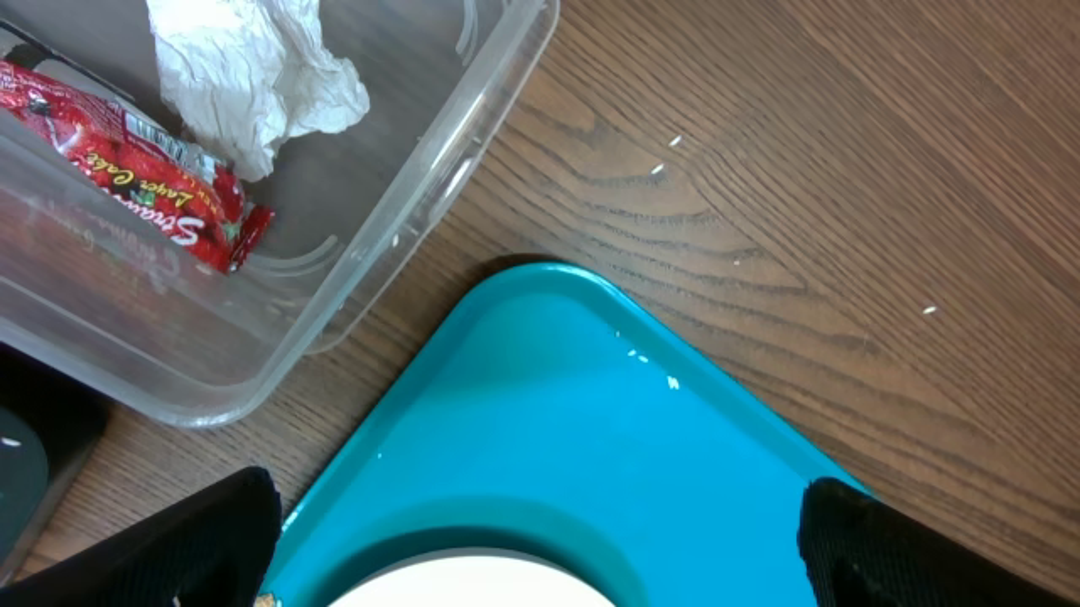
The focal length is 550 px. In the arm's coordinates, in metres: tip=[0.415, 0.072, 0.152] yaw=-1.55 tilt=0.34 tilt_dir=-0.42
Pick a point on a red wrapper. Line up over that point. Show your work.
Red wrapper: pixel (156, 171)
Where the gripper would land: (486, 330)
Offset right in the image ≈ -0.118 m
Offset up in the image ≈ 0.064 m
Image right, in the arm's axes = (cos(yaw), sin(yaw)) = (cos(-1.55), sin(-1.55)) = (0.021, -1.000)
Image up, in the arm's axes = (-sin(yaw), cos(yaw)) = (1.000, 0.021)
Move = offset right × image right + offset up × image up = -0.118 × (0.021, -1.000) + 0.064 × (1.000, 0.021) = (0.062, 0.119) m
Target = tip + move = (0.415, 0.072) + (0.062, 0.119) = (0.477, 0.191) m
Distance to move = √(0.062² + 0.119²) = 0.134 m
Lined up already (within 0.02 m)? 0.134 ≥ 0.02, so no
